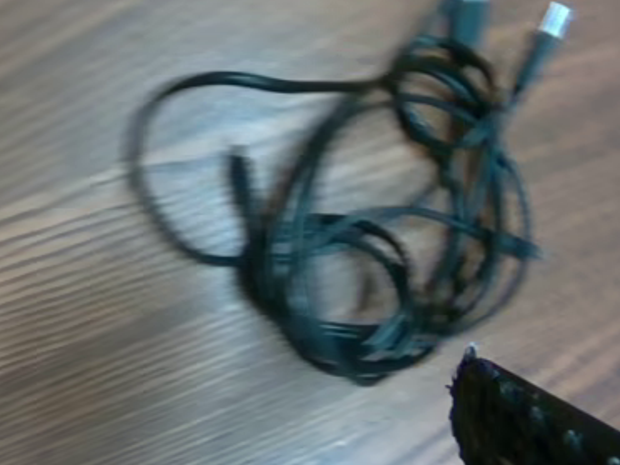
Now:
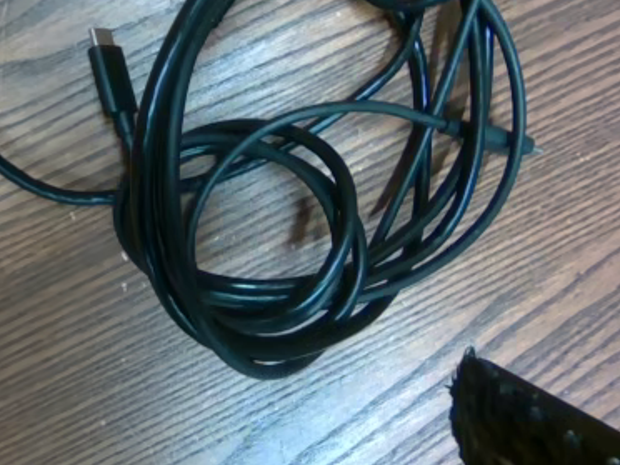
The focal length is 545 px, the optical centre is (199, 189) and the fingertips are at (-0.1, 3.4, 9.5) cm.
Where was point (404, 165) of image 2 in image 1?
[445, 258]
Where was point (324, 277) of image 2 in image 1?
[391, 326]
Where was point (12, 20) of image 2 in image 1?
[173, 135]
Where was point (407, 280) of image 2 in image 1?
[451, 337]
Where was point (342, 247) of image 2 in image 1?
[403, 302]
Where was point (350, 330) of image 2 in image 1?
[407, 365]
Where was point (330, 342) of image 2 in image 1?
[396, 368]
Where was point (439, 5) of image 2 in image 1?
[470, 150]
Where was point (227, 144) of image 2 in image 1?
[320, 230]
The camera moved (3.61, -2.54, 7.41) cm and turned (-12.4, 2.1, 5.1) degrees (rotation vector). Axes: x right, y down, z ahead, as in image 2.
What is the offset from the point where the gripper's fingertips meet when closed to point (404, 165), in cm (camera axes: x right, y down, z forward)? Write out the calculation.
Match in image 1: (445, 258)
Lens distortion: small
With the camera's turn undone = (445, 258) rotated by (12.4, -2.1, -5.1) degrees = (421, 119)
Disparity in y = 119 − 165 = -46 px
Pixels from centre = 119 − 189 = -70 px
Depth = (focal length × move down − pixels from centre × move ahead) / disparity = (545 × (-2.54) − (-70) × 7.41) / (-46) = (-1384.3 − (-518.7)) / (-46) = -865.6 / (-46) = 18.8 cm
Right of the camera = (x − centre x) × depth / focal length = (404 − 199) × 18.8 / 545 = 7.1 cm
Down from the camera = (y − centre y) × depth / focal length = (165 − 189) × 18.8 / 545 = -0.8 cm
Offset = (right, down, depth) − fingertips = (7.1, -0.8, 18.8) − (-0.1, 3.4, 9.5) = (7.2, -4.2, 9.3) cm
Would closing now pinch that exact spot? no
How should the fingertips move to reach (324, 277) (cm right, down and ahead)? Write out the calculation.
Match in image 1: (391, 326)
Lens distortion: small
With the camera's turn undone = (391, 326) rotated by (12.4, -2.1, -5.1) degrees = (370, 189)
Disparity in y = 189 − 277 = -88 px
Pixels from centre = 189 − 189 = 0 px
Depth = (focal length × move down − pixels from centre × move ahead) / disparity = (545 × (-2.54) − 0 × 7.41) / (-88) = (-1384.3 − 0) / (-88) = -1384.3 / (-88) = 15.7 cm
Right of the camera = (x − centre x) × depth / focal length = (324 − 199) × 15.7 / 545 = 3.6 cm
Down from the camera = (y − centre y) × depth / focal length = (277 − 189) × 15.7 / 545 = 2.5 cm
Offset = (right, down, depth) − fingertips = (3.6, 2.5, 15.7) − (-0.1, 3.4, 9.5) = (3.7, -0.9, 6.2) cm
Would closing now pinch that exact spot? no
